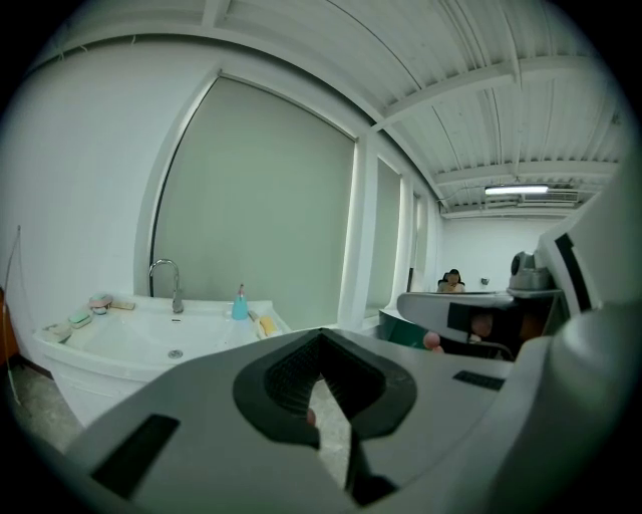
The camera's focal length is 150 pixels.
1. Pick the farther one: the point at (376, 277) or the point at (439, 251).
a. the point at (439, 251) b. the point at (376, 277)
a. the point at (439, 251)
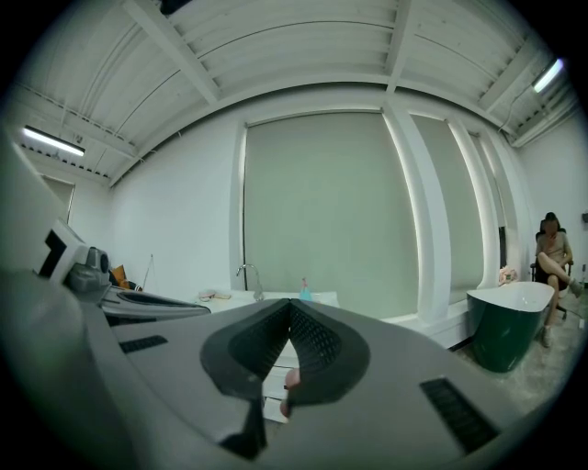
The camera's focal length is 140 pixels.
2. Pick the farther one: the point at (329, 145) or the sink at (243, 298).
a. the point at (329, 145) b. the sink at (243, 298)
a. the point at (329, 145)
